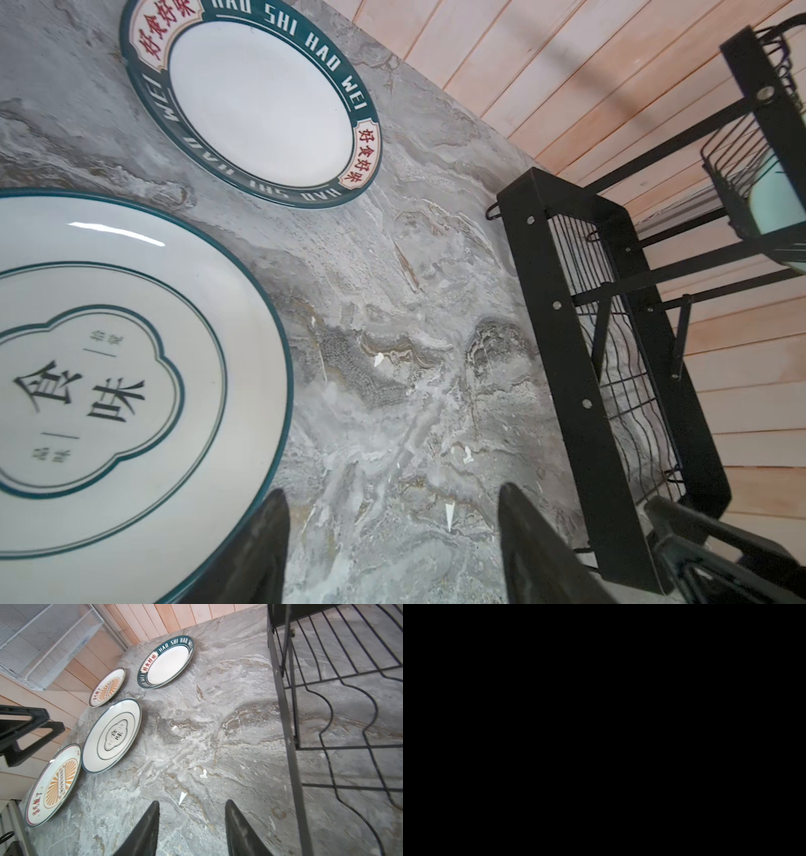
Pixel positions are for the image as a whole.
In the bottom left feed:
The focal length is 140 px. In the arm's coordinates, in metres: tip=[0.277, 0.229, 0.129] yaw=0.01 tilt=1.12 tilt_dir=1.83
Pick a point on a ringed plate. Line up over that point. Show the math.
Ringed plate: pixel (112, 735)
Going straight down, the gripper lands at: (230, 817)
Error right in the picture ≈ -0.293 m
Error up in the picture ≈ 0.189 m
Picture right, in the arm's axes = (cos(yaw), sin(yaw)) = (cos(0.01), sin(0.01)) = (1.000, 0.010)
Picture up, in the arm's axes = (-sin(yaw), cos(yaw)) = (-0.010, 1.000)
Move = error right × picture right + error up × picture up = -0.293 × (1.000, 0.010) + 0.189 × (-0.010, 1.000) = (-0.295, 0.186) m
Goal = tip + move = (0.277, 0.229) + (-0.295, 0.186) = (-0.018, 0.415) m
Distance to move = √((-0.295)² + 0.186²) = 0.349 m
Lined up before moving (within 0.02 m)? 0.349 ≥ 0.02, so no
